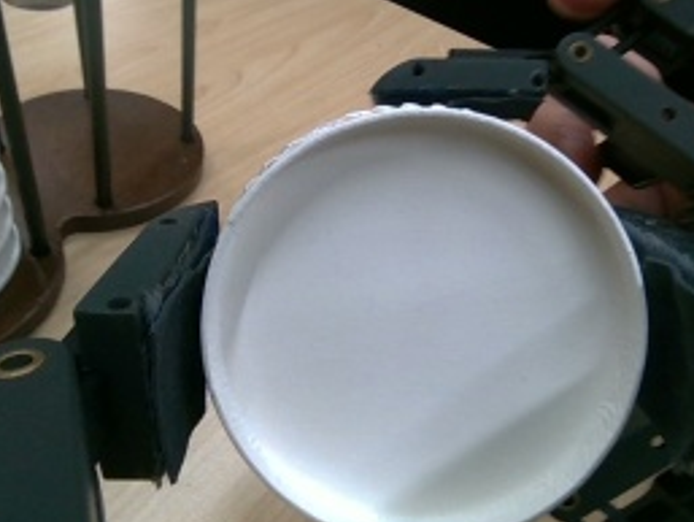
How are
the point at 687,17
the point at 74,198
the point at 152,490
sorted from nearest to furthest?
the point at 687,17 < the point at 152,490 < the point at 74,198

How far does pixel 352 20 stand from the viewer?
19.31 inches

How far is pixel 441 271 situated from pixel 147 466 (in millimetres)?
48

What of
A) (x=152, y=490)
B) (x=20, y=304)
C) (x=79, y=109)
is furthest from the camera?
(x=79, y=109)

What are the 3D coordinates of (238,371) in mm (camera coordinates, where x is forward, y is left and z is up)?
(86, 16, -16)

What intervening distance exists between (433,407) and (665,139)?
81 millimetres

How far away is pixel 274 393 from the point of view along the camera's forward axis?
0.09 meters

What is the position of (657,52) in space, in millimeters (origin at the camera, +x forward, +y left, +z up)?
(132, -71, 48)

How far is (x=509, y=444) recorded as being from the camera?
0.276ft

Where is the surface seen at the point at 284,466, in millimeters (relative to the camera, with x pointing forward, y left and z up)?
(85, 9, -29)

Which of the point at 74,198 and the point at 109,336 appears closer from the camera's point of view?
the point at 109,336

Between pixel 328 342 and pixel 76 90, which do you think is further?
pixel 76 90

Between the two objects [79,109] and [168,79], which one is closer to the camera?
[79,109]

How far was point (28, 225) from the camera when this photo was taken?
230mm

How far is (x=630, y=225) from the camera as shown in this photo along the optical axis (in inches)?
3.71

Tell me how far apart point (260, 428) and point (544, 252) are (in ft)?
0.16

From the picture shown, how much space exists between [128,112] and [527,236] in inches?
11.32

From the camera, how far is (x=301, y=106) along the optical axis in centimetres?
37.8

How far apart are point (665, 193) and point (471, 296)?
9.2cm

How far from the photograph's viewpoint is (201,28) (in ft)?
1.41

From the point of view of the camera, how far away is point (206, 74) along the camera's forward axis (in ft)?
1.26

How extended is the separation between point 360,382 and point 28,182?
18.4 centimetres

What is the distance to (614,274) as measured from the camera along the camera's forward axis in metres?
0.08
